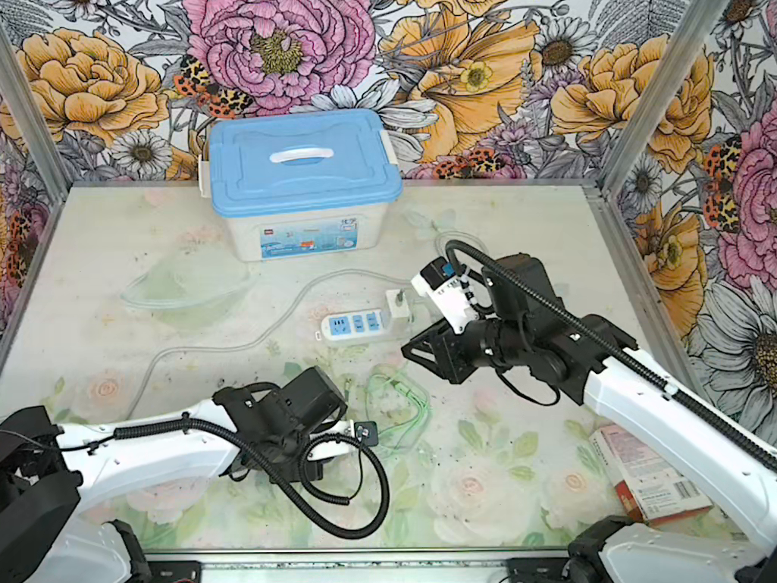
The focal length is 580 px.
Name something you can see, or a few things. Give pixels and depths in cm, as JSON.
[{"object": "white blue-lid storage box", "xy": [286, 184], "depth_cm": 99.9}]
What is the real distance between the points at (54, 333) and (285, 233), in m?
0.44
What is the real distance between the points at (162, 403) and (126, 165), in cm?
55.8
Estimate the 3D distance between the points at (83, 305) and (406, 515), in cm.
65.6
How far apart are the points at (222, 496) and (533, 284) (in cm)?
54.2
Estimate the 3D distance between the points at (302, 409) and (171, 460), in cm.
17.5
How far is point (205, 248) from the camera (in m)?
1.13
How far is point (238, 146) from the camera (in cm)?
105.4
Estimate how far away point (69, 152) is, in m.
1.22
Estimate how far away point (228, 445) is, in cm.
56.4
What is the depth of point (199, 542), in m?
0.80
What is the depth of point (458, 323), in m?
0.72
